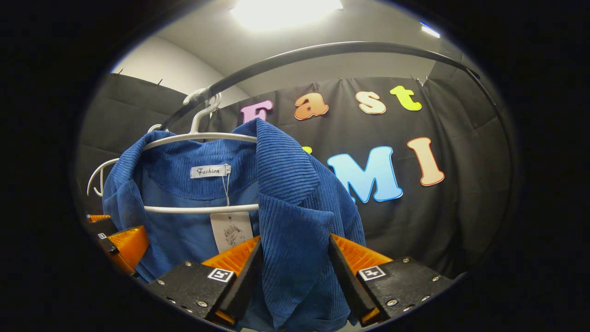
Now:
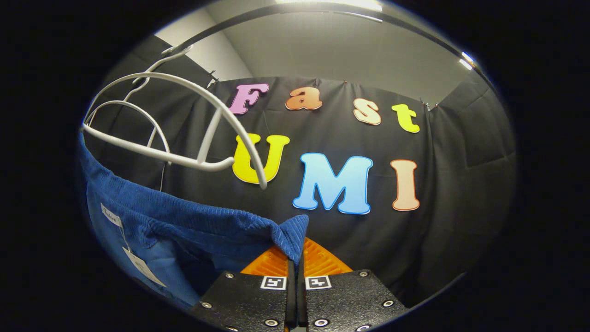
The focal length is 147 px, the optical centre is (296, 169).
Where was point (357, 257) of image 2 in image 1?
[404, 237]
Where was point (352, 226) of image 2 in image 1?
[391, 210]
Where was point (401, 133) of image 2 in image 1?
[407, 114]
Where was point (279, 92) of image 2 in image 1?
[284, 106]
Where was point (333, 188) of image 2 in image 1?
[364, 182]
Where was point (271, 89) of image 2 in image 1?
[275, 104]
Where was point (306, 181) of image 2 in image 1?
[339, 182]
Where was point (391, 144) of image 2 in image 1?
[401, 127]
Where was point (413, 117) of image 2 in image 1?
[411, 95]
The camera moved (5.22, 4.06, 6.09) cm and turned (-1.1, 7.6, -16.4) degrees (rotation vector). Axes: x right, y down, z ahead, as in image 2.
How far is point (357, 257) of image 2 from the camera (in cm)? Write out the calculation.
Same point in image 1: (404, 237)
Lens distortion: too large to triangulate
Depth ~ 50.2 cm
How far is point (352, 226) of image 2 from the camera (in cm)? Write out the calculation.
Same point in image 1: (391, 210)
Lens distortion: too large to triangulate
Depth ~ 55.7 cm
